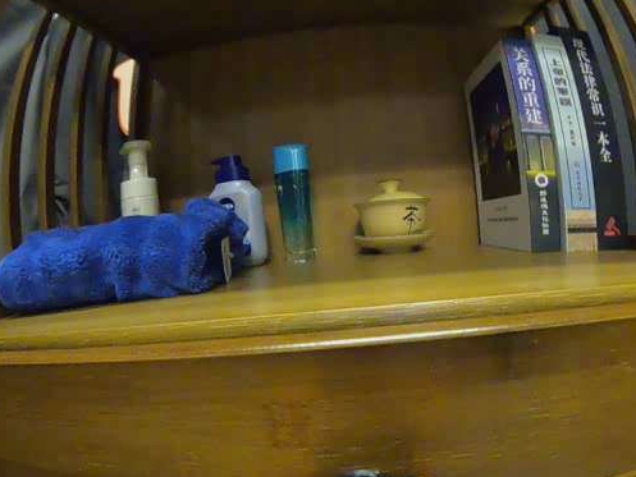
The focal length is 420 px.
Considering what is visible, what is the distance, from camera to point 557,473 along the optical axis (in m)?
0.122

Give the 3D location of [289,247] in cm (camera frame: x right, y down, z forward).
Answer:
(-3.1, 1.1, 46.5)

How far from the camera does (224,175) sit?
461mm

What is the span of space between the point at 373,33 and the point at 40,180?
0.455 m

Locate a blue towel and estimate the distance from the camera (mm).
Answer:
(118,258), 241 mm

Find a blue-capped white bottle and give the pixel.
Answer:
[241,205]

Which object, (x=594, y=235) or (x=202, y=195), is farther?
(x=202, y=195)

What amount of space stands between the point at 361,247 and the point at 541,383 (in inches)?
13.52

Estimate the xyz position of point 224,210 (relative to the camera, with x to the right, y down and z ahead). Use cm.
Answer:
(-7.9, -3.0, 35.3)

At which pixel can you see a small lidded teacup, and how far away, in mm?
(393,216), 432 mm

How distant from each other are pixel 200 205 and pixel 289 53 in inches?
13.08

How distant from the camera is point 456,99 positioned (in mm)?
509

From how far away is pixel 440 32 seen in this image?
1.672 feet

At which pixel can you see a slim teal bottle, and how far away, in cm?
(292, 201), 45.4 cm

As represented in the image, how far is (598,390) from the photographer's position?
4.84 inches

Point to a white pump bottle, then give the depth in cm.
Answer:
(138,182), 46.1 cm

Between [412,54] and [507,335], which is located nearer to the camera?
[507,335]

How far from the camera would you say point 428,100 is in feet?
1.680

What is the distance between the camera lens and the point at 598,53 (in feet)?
1.037

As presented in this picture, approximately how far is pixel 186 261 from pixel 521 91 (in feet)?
1.072

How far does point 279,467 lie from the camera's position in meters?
0.130

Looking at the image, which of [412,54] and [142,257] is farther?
[412,54]
